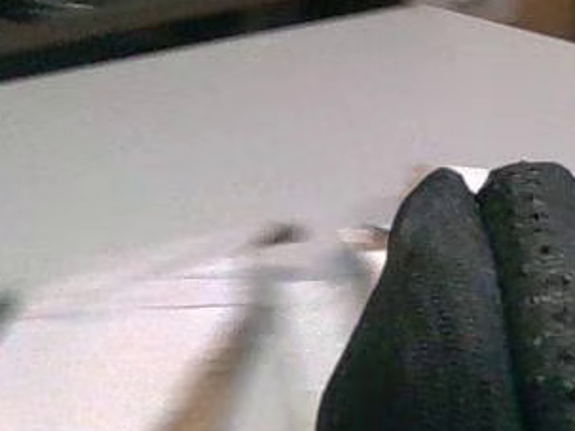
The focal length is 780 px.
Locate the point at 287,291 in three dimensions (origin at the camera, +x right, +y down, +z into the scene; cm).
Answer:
(0.1, 3.3, 34.4)

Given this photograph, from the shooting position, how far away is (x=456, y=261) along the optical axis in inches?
2.81

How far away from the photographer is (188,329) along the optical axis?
0.280 metres

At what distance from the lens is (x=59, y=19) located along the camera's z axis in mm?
1107

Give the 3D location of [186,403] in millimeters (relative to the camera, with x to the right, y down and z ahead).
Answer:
(-31, 60, 261)

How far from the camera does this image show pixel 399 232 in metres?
0.085

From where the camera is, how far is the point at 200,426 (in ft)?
0.866

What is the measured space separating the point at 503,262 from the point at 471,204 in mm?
16

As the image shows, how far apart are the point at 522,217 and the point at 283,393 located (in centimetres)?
22.9

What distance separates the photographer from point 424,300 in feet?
0.220

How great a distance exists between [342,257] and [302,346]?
5.9cm

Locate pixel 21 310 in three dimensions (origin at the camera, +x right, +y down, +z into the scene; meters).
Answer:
(-0.097, 0.035, 0.308)

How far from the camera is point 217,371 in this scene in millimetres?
276

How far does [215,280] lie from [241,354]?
0.137 feet

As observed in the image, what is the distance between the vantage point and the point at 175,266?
0.998 ft

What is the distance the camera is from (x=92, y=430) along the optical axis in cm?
25.3

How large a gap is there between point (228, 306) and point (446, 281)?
0.220m
